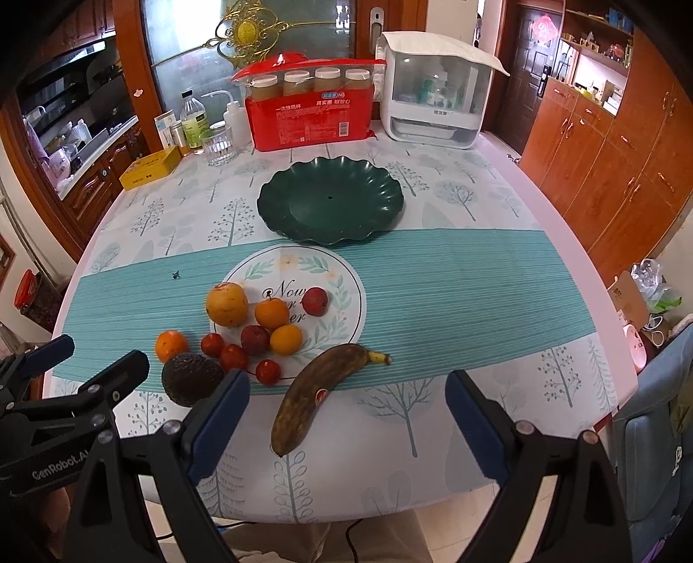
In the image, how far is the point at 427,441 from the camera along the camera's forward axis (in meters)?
0.241

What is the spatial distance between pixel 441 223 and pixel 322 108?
37.0 cm

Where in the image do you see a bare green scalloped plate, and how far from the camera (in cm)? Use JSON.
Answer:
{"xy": [331, 199], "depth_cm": 43.0}

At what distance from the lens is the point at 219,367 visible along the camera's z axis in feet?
0.846

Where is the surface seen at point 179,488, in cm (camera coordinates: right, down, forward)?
(-4.5, 5.0, 4.6)

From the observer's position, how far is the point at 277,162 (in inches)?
20.56

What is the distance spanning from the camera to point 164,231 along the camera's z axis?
1.344 feet

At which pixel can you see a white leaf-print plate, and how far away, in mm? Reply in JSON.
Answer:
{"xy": [341, 312], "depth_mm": 324}

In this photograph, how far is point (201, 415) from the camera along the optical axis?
7.7 centimetres

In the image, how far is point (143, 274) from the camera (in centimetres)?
35.7

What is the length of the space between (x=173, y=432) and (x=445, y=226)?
1.445 ft

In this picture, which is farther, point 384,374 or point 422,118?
point 422,118

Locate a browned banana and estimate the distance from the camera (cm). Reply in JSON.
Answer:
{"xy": [315, 394], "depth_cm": 24.3}

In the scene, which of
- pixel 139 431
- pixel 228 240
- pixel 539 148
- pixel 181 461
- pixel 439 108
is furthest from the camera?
pixel 539 148

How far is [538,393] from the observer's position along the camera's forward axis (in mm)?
260

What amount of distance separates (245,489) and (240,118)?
2.468 ft

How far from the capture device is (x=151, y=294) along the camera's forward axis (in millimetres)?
336

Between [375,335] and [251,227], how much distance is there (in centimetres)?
26.7

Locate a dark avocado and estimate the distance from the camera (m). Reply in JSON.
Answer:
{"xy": [192, 379], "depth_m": 0.223}

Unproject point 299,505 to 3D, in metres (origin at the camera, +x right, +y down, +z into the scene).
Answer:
(-0.049, 0.209, 0.203)

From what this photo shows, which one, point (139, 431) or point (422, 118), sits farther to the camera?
point (422, 118)
